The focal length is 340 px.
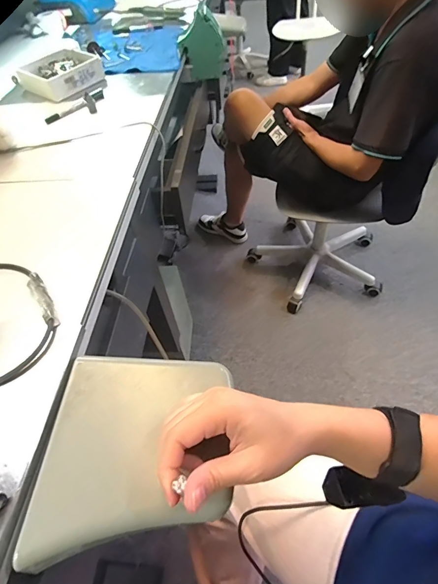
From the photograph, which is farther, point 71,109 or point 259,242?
point 259,242

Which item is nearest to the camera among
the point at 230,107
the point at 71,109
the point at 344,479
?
the point at 344,479

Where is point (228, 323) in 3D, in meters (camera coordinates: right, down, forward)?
(0.036, 0.123, 1.344)

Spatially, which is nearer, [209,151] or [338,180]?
[338,180]

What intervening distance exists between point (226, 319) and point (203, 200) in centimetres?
83.6

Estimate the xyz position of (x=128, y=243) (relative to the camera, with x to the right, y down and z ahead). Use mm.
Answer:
(-142, -75, 533)

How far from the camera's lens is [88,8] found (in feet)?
3.605

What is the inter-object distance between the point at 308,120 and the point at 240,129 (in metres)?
0.235

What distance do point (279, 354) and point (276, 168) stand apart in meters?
0.659

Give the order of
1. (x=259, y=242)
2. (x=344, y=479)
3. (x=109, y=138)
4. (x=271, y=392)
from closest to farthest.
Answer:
(x=344, y=479)
(x=109, y=138)
(x=271, y=392)
(x=259, y=242)

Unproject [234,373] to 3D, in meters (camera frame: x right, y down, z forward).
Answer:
(0.055, 0.298, 1.256)

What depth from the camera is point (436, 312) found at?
132.7 centimetres

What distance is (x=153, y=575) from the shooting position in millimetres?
814

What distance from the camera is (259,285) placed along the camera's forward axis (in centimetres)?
143.2

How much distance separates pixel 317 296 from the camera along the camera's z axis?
4.589 feet

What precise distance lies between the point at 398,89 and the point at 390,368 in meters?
0.899

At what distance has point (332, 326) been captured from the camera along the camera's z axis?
1328 mm

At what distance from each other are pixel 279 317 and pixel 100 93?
37.57 inches

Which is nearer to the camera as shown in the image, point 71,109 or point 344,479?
point 344,479

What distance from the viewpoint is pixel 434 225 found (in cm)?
165.5

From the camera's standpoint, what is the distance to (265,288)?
142.3 cm

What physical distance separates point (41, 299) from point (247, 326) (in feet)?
3.397

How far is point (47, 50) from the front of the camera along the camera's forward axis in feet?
3.024
